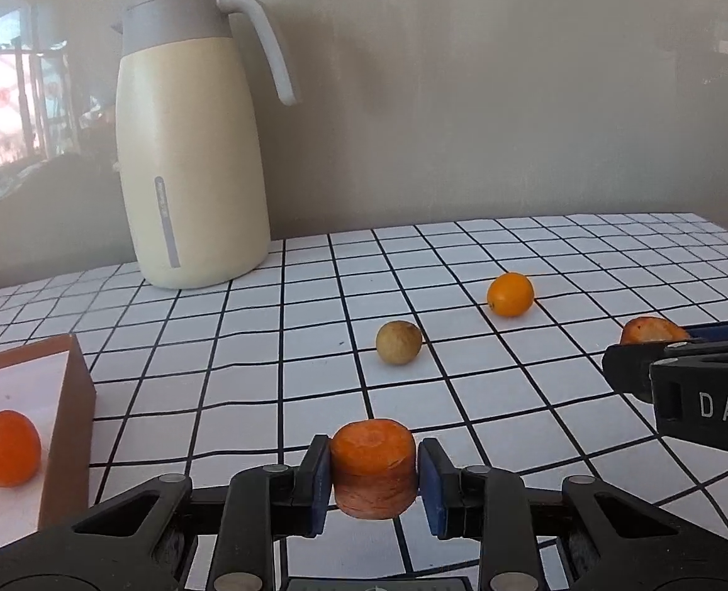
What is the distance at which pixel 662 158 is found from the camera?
0.54m

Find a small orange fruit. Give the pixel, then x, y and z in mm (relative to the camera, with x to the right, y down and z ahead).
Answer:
(509, 295), at (98, -1, 309)

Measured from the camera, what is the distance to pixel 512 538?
69 mm

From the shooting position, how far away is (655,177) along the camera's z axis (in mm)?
556

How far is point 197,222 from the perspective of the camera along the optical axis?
0.37 m

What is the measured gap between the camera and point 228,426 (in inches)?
9.27

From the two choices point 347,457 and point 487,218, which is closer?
point 347,457

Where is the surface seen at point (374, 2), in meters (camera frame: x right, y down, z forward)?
(0.009, -0.317, 0.438)

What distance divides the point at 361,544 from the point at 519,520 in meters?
0.11

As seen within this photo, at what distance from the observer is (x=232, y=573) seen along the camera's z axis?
60 millimetres

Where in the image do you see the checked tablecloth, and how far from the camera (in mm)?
(566, 254), 422 mm

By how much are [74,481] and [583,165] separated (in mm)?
603

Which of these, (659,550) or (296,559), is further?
(296,559)

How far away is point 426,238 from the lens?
474 millimetres

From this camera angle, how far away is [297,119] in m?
0.48

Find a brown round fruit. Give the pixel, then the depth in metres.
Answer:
[399, 343], 0.266 metres

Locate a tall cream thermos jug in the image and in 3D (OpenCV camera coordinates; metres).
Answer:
(190,153), at (-0.139, -0.116, 0.353)

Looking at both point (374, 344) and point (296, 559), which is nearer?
point (296, 559)

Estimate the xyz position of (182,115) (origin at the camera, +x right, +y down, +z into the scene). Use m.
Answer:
(-0.145, -0.147, 0.341)

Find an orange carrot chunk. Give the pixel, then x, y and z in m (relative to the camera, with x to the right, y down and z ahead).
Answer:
(373, 477), at (0.003, 0.053, 0.131)

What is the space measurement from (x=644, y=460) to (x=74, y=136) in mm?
596

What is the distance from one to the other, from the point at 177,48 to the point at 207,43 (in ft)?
0.08

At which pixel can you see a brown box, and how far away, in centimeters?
[68,405], 19.8 centimeters
